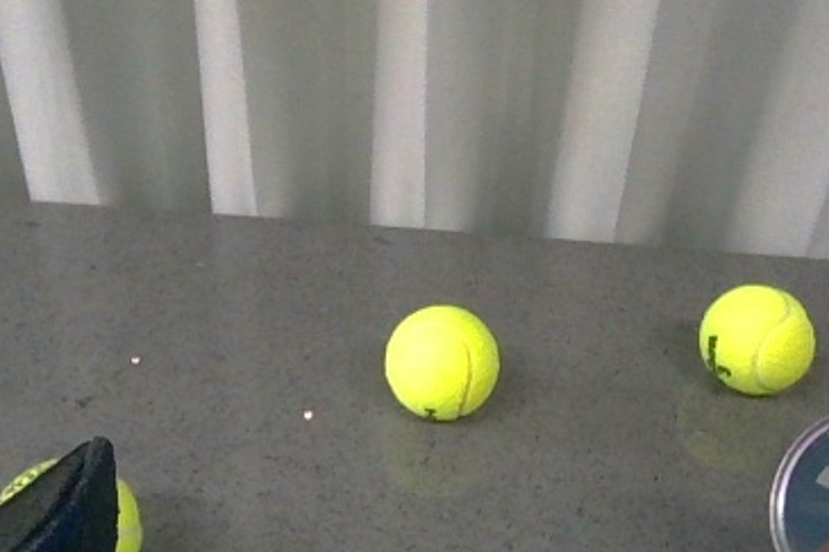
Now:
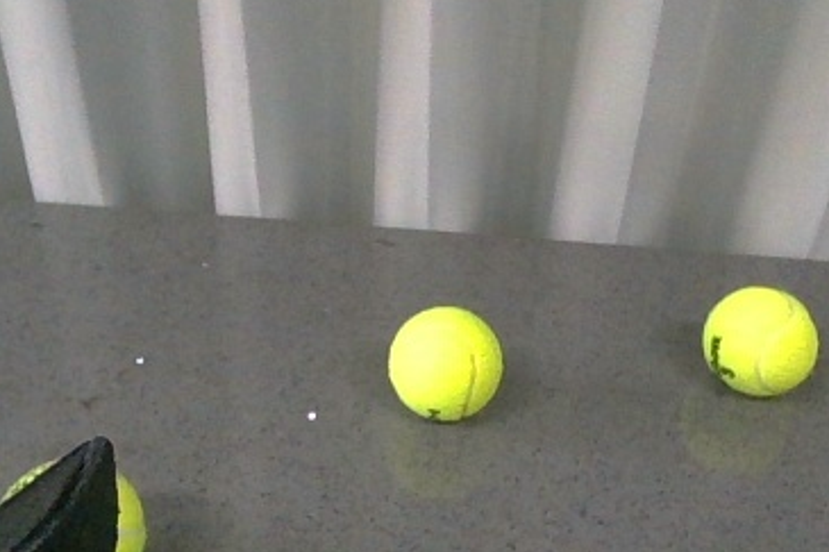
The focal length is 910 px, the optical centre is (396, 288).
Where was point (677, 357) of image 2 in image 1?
[674, 356]
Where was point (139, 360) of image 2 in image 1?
[135, 359]
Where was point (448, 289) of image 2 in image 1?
[444, 288]
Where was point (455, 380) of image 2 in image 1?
[452, 379]
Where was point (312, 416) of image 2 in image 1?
[308, 416]
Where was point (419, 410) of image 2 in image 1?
[415, 409]
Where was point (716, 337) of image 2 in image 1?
[713, 335]
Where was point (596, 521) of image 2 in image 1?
[593, 520]
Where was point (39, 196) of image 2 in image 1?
[35, 195]
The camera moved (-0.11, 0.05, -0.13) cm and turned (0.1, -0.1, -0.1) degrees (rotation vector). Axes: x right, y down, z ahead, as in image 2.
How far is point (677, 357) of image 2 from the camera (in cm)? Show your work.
Same point in image 1: (674, 356)
Lens distortion: small
With the camera's turn undone = (674, 356) rotated by (-0.1, 0.1, 0.1) degrees = (676, 358)
Parallax in x = 676 − 677 = -1 px, too small to triangulate
Depth by eye ≈ 62.1 cm
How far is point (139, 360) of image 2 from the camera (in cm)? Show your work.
Same point in image 1: (135, 359)
Lens distortion: small
With the camera's turn undone = (135, 359) rotated by (-0.1, 0.1, 0.1) degrees = (137, 360)
Parallax in x = 137 − 139 = -2 px, too small to triangulate
Depth by eye ≈ 58.9 cm
